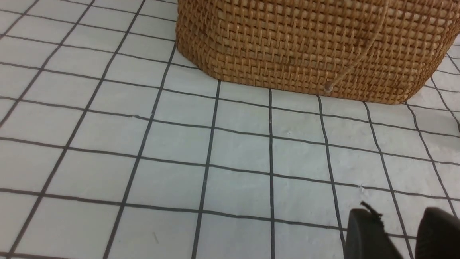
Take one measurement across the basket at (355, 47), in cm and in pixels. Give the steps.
Actual size: about 25.2 cm
Edges: (177, 49), (447, 49)
Apparent size = 447 - 177 = 270 px
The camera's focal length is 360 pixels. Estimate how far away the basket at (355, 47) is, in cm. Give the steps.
Distance = focal length * actual size / apparent size = 360 * 25.2 / 270 = 33.6 cm
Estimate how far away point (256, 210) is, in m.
0.240
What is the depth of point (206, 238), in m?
0.219
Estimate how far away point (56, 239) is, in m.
0.201
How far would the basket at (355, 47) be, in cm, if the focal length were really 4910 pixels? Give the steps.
Distance = focal length * actual size / apparent size = 4910 * 25.2 / 270 = 458.3 cm
